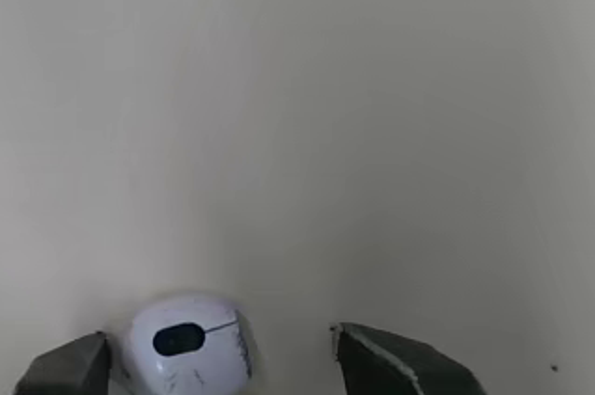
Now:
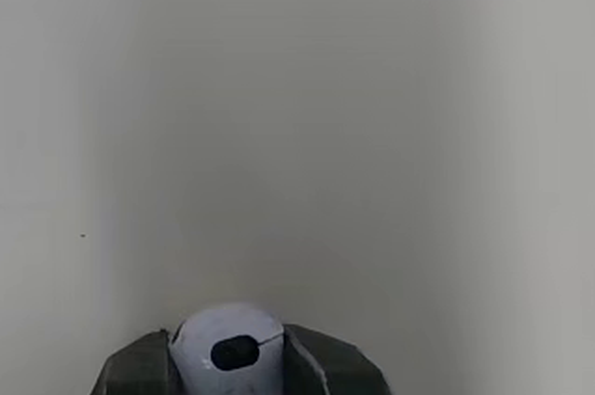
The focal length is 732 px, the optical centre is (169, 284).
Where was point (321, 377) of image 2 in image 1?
on the gripper
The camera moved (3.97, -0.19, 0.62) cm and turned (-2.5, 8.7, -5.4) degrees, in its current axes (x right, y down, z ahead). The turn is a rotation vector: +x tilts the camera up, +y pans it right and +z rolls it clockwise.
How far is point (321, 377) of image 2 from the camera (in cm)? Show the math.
In image 1: it moves with the camera, so can't triangulate
Estimated depth ≈ 7.8 cm
